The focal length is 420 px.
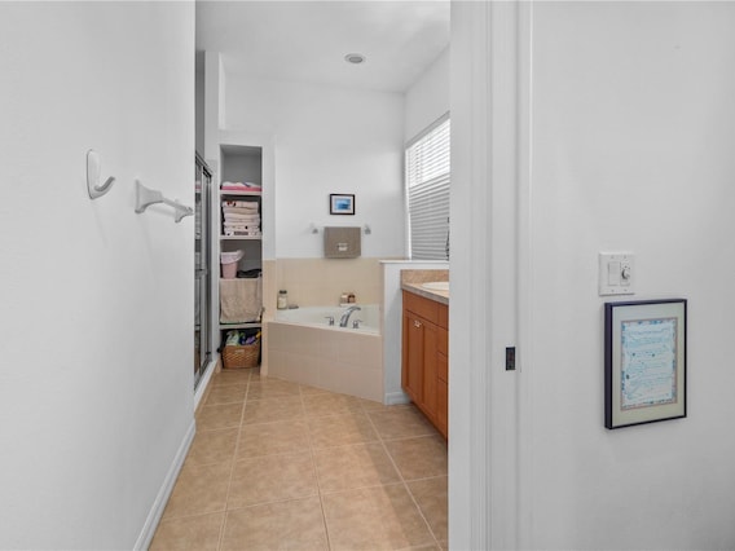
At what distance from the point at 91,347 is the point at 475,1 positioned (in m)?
1.24

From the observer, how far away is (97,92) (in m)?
1.06

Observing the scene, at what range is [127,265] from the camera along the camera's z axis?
131 cm

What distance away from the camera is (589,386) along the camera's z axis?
103cm

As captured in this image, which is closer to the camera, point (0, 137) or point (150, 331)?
point (0, 137)

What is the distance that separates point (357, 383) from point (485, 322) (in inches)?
86.3

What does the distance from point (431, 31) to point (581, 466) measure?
3.24 metres

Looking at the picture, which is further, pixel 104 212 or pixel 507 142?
pixel 104 212

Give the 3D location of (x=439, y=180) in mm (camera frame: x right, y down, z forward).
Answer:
(637, -842, 3674)

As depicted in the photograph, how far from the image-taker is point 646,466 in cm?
108

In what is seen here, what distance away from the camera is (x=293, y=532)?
1594mm

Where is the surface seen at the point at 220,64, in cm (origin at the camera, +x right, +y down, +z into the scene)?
(-129, -186, 367)

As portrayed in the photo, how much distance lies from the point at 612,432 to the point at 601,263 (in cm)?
44

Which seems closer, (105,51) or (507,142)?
(507,142)

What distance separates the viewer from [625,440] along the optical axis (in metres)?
1.07

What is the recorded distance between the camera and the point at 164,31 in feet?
5.62

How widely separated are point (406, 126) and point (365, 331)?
2392 millimetres

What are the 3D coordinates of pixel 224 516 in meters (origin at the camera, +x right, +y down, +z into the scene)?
(-0.58, 0.97, 1.68)

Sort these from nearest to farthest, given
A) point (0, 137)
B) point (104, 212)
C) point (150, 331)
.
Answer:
point (0, 137)
point (104, 212)
point (150, 331)

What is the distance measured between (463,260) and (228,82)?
381 centimetres

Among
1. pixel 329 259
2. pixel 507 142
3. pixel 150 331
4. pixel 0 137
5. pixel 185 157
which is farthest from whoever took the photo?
pixel 329 259

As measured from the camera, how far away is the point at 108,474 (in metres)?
1.14

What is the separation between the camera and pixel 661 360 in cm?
107
